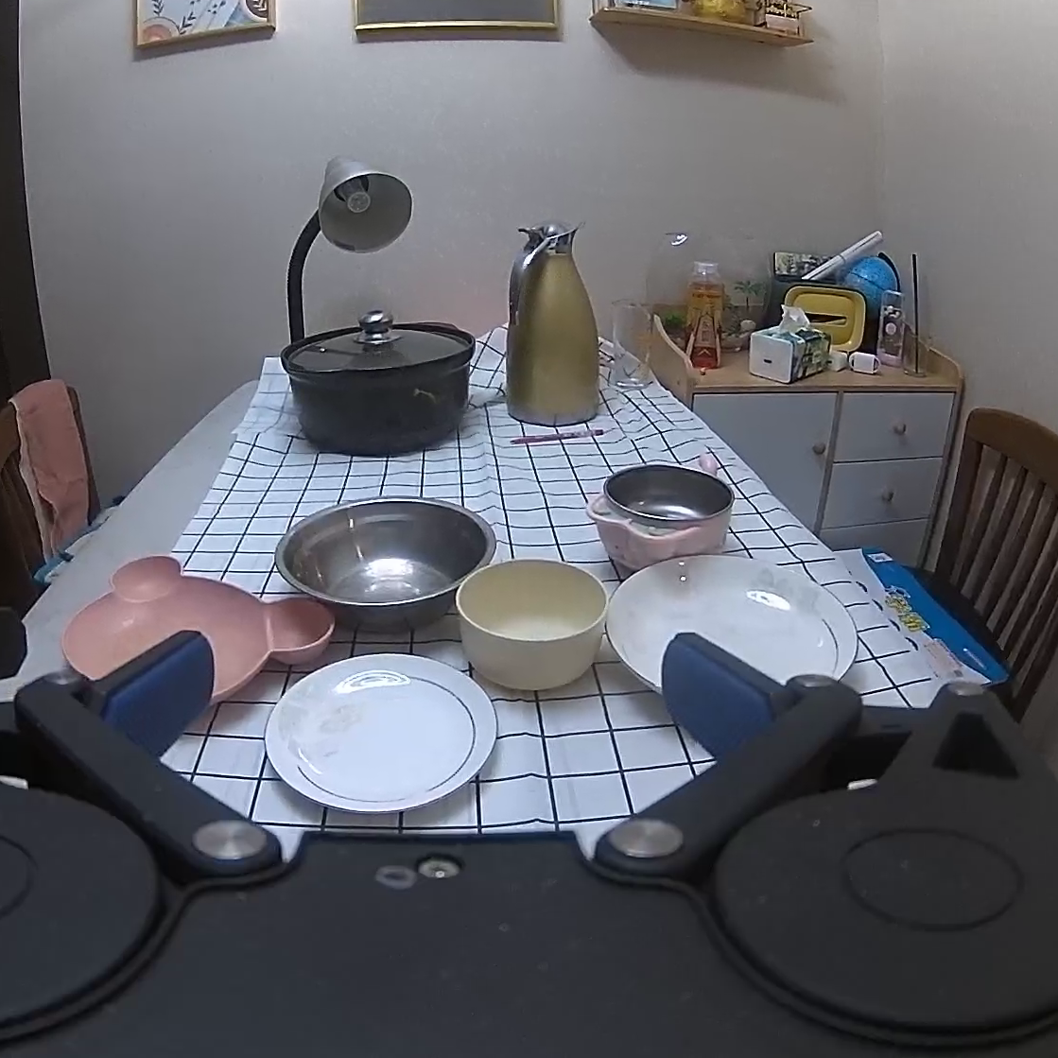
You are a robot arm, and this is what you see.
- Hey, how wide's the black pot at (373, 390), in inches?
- It measures about 10 inches.
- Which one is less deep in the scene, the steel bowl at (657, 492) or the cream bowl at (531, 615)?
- The nearer one is the cream bowl.
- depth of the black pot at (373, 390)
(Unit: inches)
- 34 inches.
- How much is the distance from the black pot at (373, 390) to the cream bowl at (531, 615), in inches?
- Roughly 16 inches.
